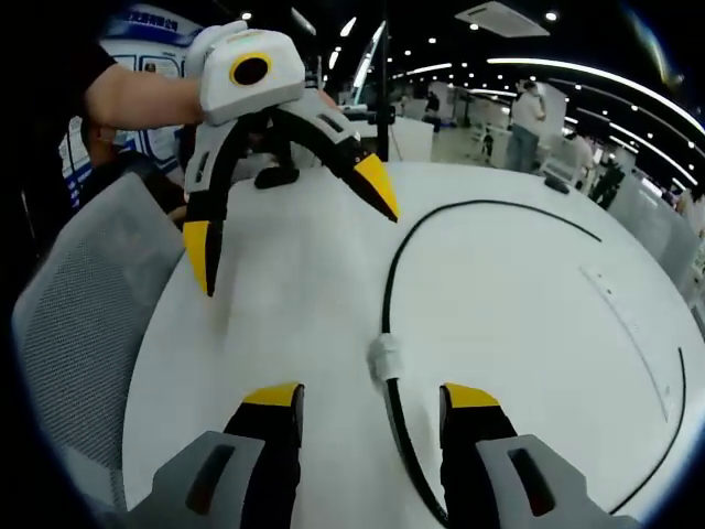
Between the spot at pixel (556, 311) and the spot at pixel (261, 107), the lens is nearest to the spot at pixel (261, 107).
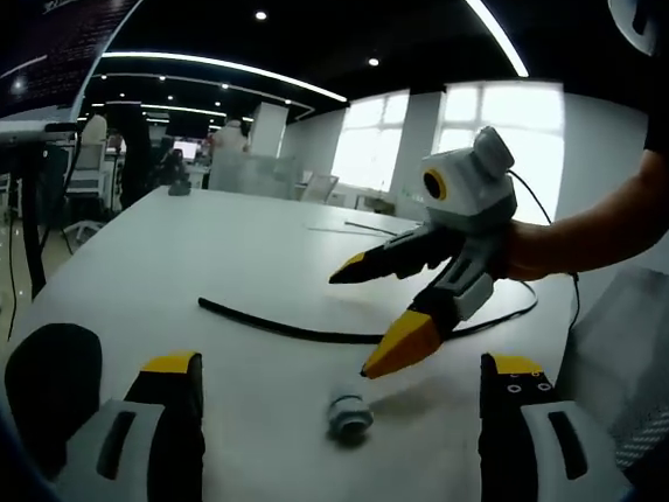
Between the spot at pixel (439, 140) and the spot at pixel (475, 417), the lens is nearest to the spot at pixel (475, 417).
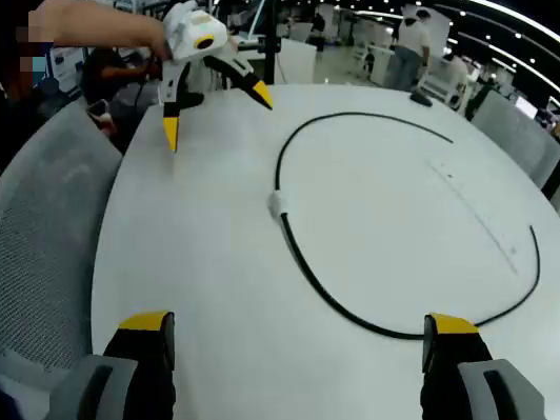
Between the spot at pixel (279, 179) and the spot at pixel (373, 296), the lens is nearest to the spot at pixel (373, 296).
